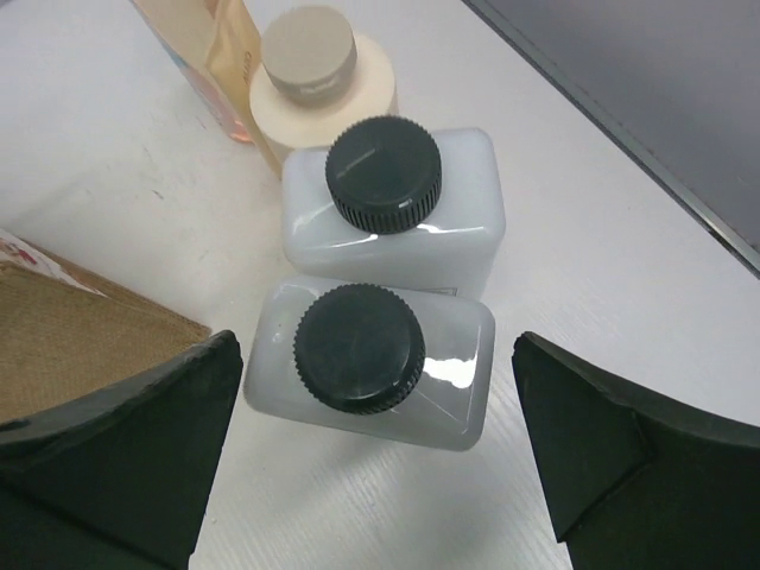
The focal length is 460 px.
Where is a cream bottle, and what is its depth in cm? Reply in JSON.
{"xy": [323, 77], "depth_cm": 18.4}
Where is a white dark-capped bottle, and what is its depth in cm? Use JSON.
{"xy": [375, 361], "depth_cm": 11.5}
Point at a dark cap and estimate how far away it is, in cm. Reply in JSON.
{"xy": [360, 343], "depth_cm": 11.7}
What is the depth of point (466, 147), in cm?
15.3
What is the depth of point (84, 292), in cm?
20.9
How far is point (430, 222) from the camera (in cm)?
14.7
